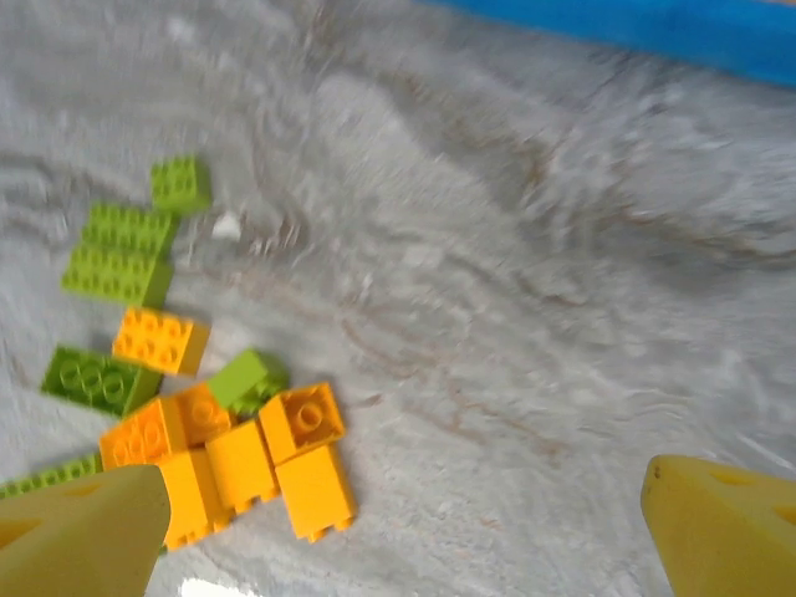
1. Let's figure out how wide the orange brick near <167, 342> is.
3.2 centimeters
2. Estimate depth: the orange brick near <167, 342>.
28.6 centimeters
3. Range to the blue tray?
24.1 centimeters
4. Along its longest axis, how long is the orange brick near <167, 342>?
5.1 centimeters
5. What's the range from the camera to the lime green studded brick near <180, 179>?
31.2 centimeters
